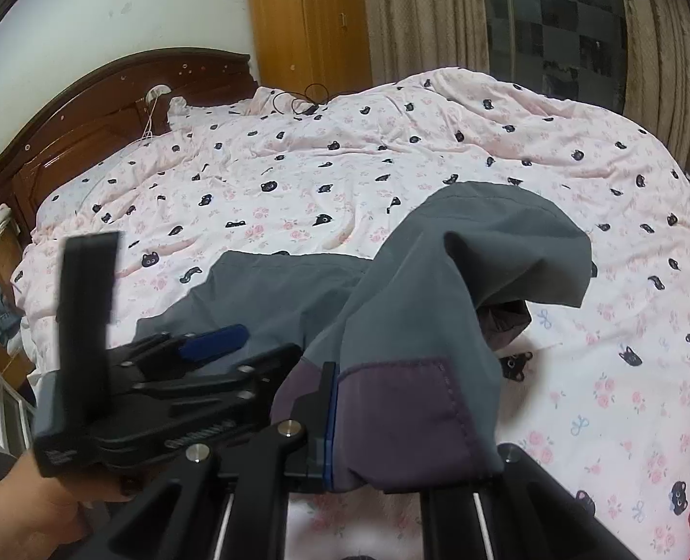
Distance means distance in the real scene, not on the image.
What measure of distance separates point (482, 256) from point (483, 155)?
1.931 ft

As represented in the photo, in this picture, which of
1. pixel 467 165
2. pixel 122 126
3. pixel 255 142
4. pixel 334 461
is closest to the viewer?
pixel 334 461

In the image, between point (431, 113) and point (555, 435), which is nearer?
point (555, 435)

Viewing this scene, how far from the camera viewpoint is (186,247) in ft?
1.310

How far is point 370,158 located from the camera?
0.638 m

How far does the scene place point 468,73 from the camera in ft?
1.968

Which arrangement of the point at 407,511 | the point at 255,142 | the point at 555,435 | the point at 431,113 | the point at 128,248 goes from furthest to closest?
the point at 255,142
the point at 431,113
the point at 128,248
the point at 555,435
the point at 407,511

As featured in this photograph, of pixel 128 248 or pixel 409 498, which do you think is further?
pixel 128 248

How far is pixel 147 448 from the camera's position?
0.087 meters

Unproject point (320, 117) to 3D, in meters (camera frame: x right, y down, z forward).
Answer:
(-0.070, -0.458, 0.753)

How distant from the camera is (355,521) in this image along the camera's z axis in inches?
4.94

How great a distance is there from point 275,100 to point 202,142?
0.430 m

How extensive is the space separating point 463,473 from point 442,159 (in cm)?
62.4

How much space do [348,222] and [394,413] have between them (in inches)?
13.67

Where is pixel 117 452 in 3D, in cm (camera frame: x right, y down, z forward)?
(-9.2, 6.7, 7.8)

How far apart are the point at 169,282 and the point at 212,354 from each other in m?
0.185

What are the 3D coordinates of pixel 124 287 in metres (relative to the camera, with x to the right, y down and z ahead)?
(-0.305, 0.007, 0.332)

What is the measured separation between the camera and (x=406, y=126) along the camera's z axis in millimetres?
692

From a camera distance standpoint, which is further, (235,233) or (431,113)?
(431,113)

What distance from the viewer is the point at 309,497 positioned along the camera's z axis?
14.1cm

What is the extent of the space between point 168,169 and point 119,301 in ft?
2.186

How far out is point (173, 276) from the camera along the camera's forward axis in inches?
13.50

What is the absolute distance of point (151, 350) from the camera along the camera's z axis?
0.168 metres
